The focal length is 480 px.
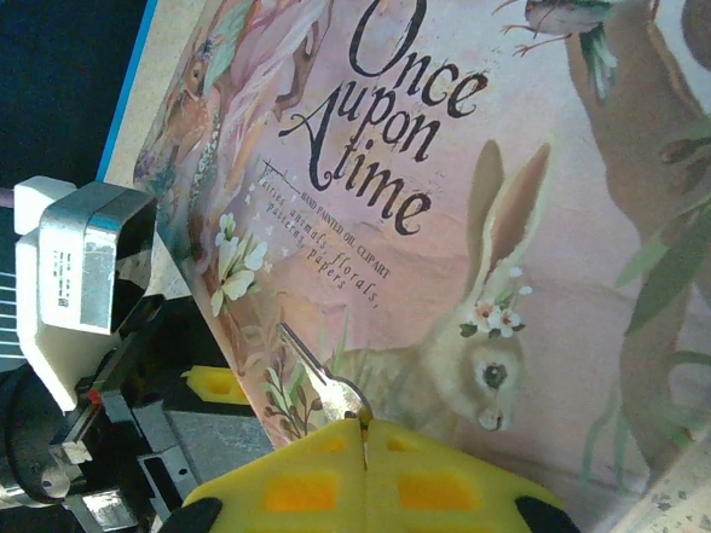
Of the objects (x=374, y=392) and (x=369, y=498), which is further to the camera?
(x=374, y=392)

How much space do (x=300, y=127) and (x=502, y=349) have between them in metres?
0.090

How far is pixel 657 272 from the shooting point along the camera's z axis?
73 mm

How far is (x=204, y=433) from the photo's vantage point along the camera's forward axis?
151mm

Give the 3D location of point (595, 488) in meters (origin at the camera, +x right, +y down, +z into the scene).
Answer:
(0.037, 0.034, 0.072)

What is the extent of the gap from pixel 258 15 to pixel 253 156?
0.199 ft

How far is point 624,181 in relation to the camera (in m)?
0.080

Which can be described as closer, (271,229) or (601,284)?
(601,284)

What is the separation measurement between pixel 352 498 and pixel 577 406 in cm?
4.0

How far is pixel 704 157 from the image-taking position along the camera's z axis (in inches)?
2.86

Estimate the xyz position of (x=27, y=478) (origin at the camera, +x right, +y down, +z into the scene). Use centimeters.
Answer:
(-12.6, 8.1, 18.0)

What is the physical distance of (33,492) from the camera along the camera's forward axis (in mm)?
183

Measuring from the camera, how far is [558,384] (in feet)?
0.259

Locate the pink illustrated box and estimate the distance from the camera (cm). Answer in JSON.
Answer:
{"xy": [539, 156], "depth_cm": 9.0}

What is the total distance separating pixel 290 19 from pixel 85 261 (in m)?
0.103

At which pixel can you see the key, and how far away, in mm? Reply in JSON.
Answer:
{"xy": [321, 378], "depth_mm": 119}

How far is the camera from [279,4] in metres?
0.166

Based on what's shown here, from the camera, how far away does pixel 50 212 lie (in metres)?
0.143

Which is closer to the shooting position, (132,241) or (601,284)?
(601,284)
